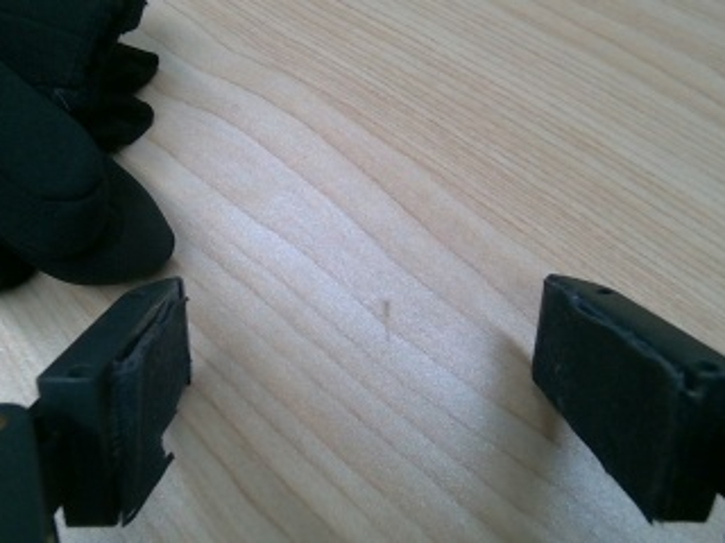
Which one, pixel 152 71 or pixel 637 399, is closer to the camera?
pixel 637 399

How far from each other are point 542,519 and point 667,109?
123 millimetres

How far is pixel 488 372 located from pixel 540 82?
9.6 cm

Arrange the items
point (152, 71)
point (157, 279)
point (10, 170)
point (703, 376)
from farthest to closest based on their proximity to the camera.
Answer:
point (152, 71) > point (157, 279) > point (10, 170) > point (703, 376)

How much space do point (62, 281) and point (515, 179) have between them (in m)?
0.117

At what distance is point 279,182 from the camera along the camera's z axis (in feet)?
0.421

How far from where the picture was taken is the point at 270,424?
9.8cm

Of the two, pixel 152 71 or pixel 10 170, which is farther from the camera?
pixel 152 71

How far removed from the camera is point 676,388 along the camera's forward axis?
6.3 cm

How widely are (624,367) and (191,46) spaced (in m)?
0.149

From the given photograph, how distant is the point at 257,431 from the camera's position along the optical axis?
97 mm

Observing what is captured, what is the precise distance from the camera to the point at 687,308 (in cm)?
11.9

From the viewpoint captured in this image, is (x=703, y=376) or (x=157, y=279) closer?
(x=703, y=376)

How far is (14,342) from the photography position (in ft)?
0.333

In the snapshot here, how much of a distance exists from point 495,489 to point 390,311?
4.1 centimetres

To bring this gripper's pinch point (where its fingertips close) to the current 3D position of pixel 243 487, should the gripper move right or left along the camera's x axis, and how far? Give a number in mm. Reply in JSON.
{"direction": "left", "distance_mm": 21}

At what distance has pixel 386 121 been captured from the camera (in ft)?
0.465

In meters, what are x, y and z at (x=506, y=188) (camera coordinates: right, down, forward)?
(0.037, -0.022, 0.132)

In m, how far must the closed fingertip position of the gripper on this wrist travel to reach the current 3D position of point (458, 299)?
0.023

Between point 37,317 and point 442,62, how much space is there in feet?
0.441

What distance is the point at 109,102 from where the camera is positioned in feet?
0.412

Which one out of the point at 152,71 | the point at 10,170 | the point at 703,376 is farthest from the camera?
the point at 152,71

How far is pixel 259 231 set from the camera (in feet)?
0.394

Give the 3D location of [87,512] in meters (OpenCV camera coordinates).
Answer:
(-0.035, 0.031, 0.059)

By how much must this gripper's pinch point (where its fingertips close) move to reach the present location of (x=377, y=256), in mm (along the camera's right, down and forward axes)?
(5, -10, 7)

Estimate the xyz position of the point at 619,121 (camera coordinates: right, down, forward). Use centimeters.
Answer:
(7.3, -4.3, 14.8)

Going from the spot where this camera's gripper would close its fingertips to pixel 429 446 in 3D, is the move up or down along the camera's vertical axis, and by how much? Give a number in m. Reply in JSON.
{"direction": "down", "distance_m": 0.028}
